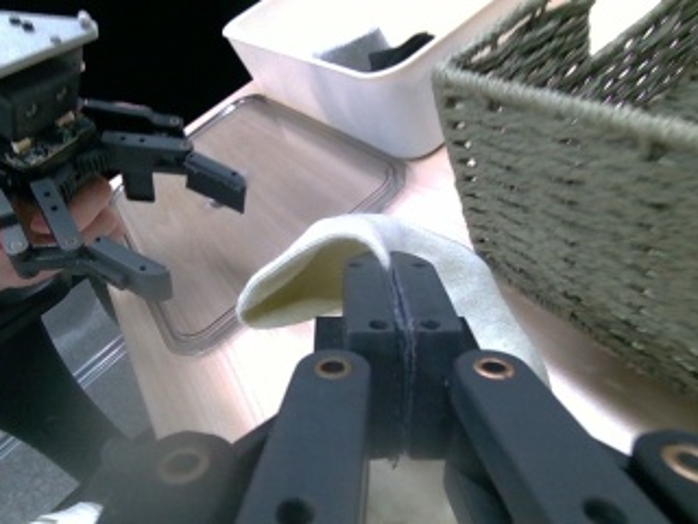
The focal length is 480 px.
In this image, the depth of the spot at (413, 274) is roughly 10.3 centimetres.
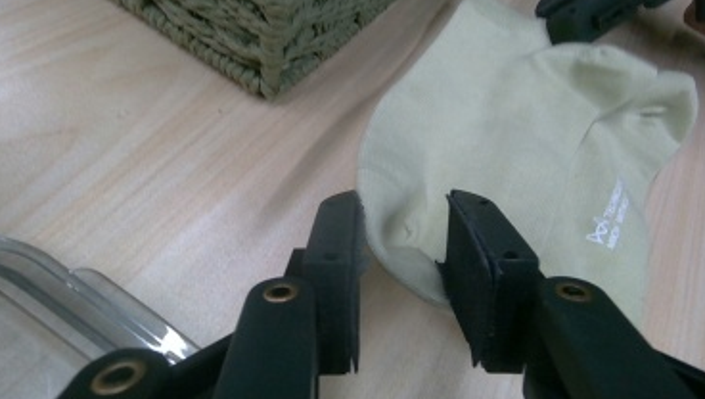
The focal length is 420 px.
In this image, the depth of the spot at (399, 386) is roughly 11.5 centimetres.
